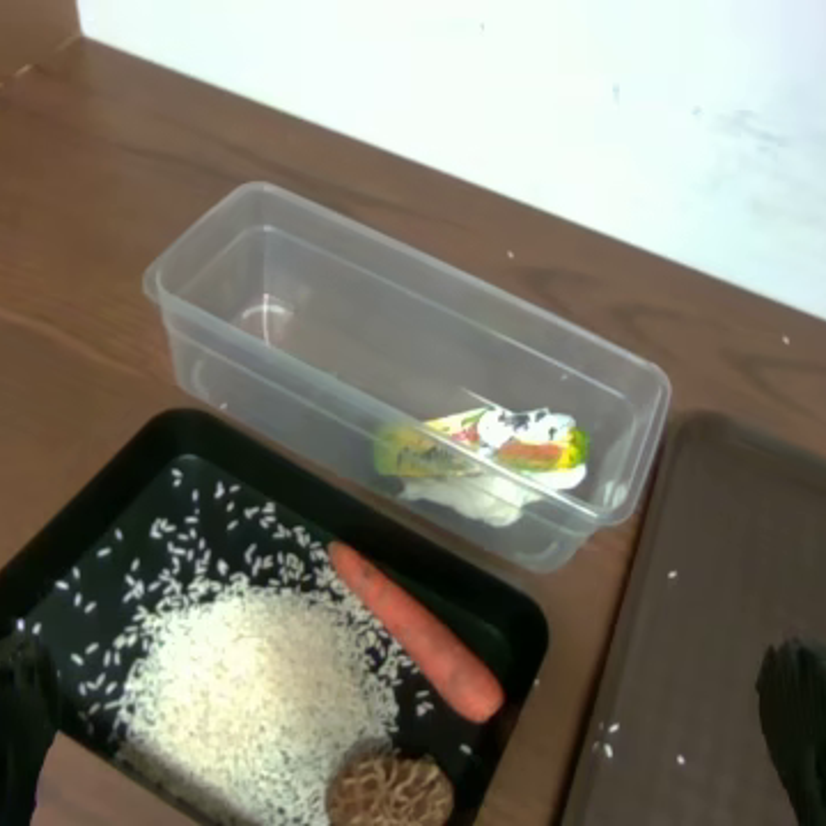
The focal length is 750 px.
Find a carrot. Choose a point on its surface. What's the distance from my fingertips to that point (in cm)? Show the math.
Where the fingertips would meet: pixel (408, 677), depth ≈ 9.5 cm
Carrot: pixel (453, 668), depth ≈ 40.9 cm
Forward = object depth - fingertip depth = 40.9 - 9.5 = 31.4 cm
Right of the fingertips ≈ 2.1 cm
Down from the fingertips ≈ 10.6 cm
Total distance = √(forward² + right² + down²) = √(31.4² + 2.1² + 10.6²) = 33.2 cm
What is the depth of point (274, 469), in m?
0.462
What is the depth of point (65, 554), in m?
0.419
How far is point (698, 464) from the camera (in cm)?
56.1
